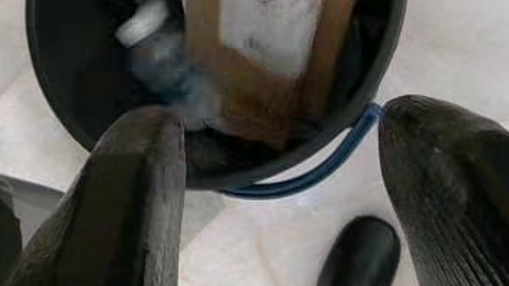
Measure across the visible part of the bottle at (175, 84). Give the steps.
Actual size ≈ 13.0 cm
Edge pixels: (135, 15), (201, 127)
Size in the image = √((201 - 135)² + (127 - 15)²) = 130 px
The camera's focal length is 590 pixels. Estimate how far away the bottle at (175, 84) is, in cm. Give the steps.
Distance from the camera = focal length · actual size / size in the image = 590 · 13.0 / 130 = 59.0 cm
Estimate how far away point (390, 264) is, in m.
0.618
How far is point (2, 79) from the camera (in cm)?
81.2
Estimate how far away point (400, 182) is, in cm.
9.3
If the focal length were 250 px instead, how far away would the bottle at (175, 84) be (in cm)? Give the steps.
Distance from the camera = focal length · actual size / size in the image = 250 · 13.0 / 130 = 25.0 cm
